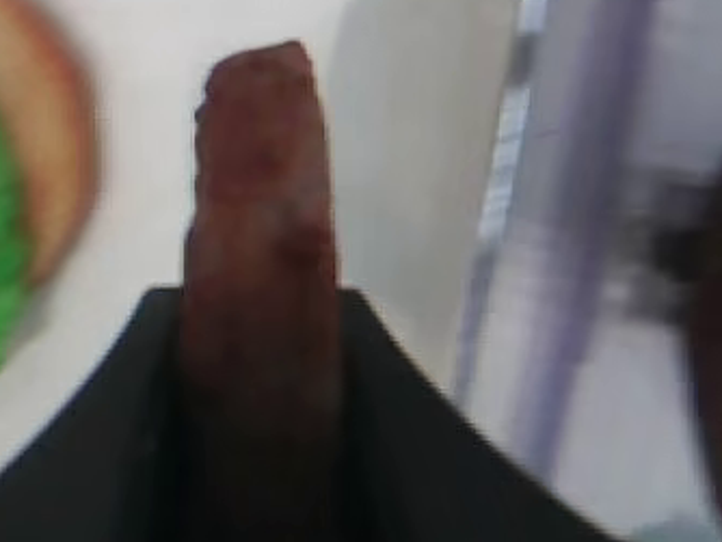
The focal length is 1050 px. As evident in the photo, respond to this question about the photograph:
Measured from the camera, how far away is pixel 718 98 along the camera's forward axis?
23.6 centimetres

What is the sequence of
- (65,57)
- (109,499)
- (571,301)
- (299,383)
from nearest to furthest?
(109,499) → (299,383) → (65,57) → (571,301)

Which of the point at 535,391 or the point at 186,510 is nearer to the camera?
the point at 186,510

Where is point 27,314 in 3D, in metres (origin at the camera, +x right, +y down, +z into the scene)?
(-0.081, 0.011, 0.252)

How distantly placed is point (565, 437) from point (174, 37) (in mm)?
132

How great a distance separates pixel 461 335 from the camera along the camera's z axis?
25.4cm

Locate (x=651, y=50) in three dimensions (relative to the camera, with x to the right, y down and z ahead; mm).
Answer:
(62, -48, 232)

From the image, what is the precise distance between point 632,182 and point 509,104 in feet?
0.108

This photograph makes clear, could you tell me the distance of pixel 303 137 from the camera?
106mm

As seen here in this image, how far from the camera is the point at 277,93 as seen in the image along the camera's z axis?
0.107m

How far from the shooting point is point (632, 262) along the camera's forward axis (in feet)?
0.817

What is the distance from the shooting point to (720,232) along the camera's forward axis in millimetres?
235

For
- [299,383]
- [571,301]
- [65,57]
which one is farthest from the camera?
[571,301]

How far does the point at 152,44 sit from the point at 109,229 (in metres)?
0.046

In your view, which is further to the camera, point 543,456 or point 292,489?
point 543,456

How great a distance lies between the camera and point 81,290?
25.0 centimetres

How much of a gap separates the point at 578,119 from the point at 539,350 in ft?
0.182

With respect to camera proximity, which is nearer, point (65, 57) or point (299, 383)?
point (299, 383)

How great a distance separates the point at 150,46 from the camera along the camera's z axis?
0.229 meters

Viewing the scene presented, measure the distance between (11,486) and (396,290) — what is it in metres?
0.176

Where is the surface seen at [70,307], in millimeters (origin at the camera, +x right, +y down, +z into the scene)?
(-70, 9, 251)

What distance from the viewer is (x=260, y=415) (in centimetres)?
9.6

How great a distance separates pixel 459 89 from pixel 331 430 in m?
0.152
